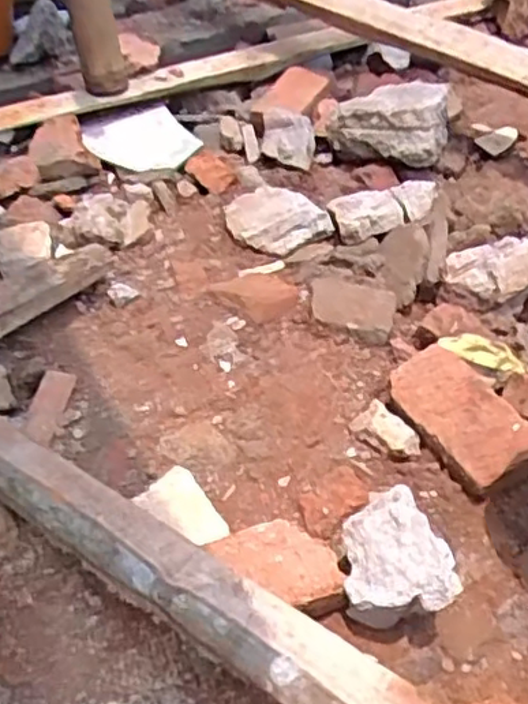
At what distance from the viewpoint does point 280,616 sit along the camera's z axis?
0.570 meters

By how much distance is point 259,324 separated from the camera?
87.5 cm

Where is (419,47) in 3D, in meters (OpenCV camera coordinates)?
(0.213, -0.419, 1.068)

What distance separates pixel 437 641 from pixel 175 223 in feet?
1.990

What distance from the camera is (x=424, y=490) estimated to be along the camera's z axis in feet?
2.427

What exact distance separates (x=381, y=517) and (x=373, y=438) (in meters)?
0.131

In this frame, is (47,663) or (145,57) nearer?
(47,663)

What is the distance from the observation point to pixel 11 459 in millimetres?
688

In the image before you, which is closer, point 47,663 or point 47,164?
point 47,663

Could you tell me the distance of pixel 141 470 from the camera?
2.488 feet

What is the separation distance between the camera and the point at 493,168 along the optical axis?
107.0cm

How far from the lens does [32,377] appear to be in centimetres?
81.4

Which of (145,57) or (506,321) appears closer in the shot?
(506,321)

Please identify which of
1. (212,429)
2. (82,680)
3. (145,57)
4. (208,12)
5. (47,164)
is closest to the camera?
(82,680)

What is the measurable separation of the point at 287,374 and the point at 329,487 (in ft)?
0.488

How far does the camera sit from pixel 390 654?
0.644 metres

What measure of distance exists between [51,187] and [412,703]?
806 mm

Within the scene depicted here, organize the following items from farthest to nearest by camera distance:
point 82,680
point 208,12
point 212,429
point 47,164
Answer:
point 208,12 > point 47,164 > point 212,429 > point 82,680

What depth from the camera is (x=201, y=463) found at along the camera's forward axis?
0.770 m

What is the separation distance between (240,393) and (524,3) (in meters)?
0.920

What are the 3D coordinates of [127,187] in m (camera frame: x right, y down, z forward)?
(-0.185, -0.223, 1.048)

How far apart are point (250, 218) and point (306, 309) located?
0.571ft

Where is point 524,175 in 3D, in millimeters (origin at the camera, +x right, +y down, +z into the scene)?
(360, -244, 1074)
